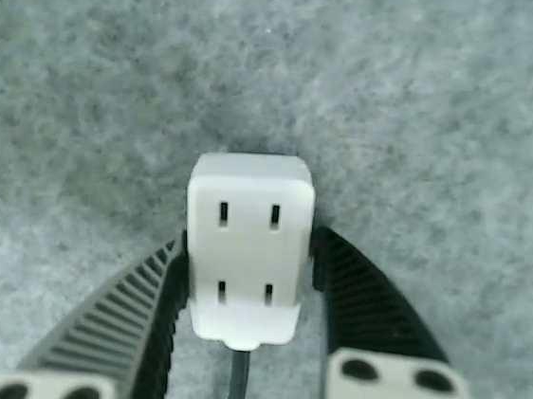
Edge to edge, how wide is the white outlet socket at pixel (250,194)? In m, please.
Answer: 0.030 m
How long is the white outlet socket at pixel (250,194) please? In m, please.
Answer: 0.055 m
